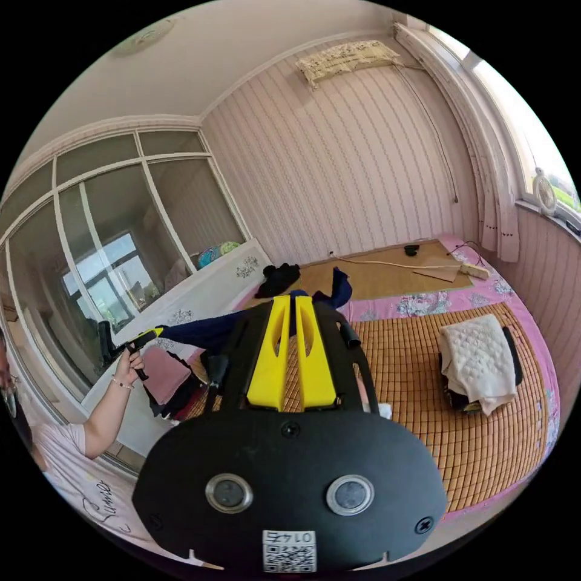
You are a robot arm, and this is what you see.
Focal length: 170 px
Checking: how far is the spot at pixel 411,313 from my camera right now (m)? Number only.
0.697

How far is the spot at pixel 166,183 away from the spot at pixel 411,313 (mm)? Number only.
2322

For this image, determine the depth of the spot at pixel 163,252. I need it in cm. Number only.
125.2

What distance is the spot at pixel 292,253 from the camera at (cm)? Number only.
199.7

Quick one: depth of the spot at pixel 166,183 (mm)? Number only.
1215

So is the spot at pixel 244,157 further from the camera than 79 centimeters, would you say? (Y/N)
Y

